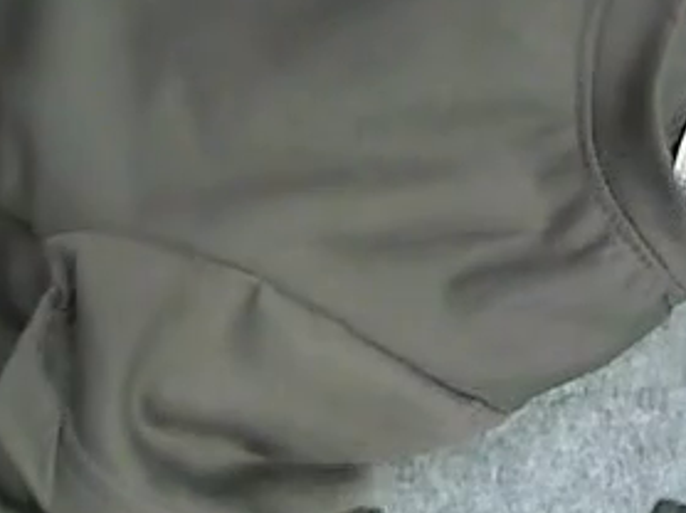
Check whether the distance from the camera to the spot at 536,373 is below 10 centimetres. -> No.
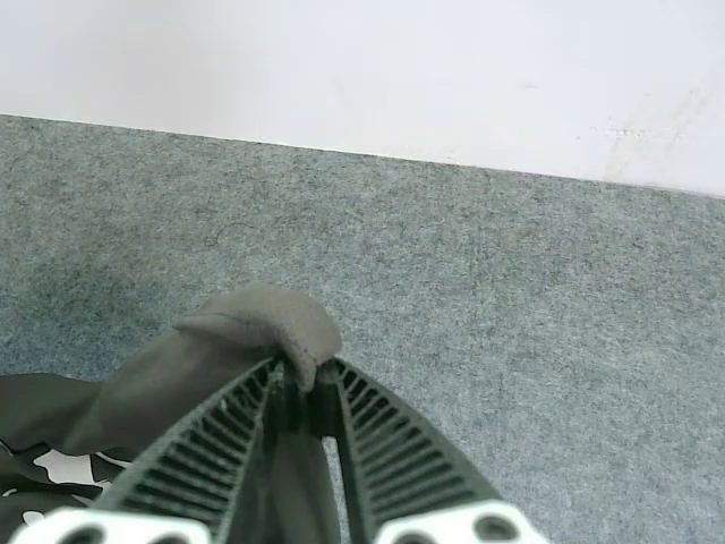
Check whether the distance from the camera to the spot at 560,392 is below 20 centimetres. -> No.
